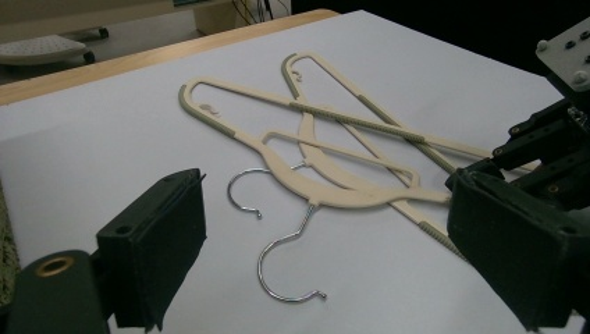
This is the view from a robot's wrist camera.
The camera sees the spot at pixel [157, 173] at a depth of 0.266 meters.
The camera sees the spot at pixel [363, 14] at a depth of 0.596 meters.
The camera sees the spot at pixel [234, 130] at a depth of 0.313 meters.
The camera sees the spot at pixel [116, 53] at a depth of 1.687 meters.
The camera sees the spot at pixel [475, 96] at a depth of 0.390 meters.
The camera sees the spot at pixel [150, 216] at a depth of 0.069 meters.
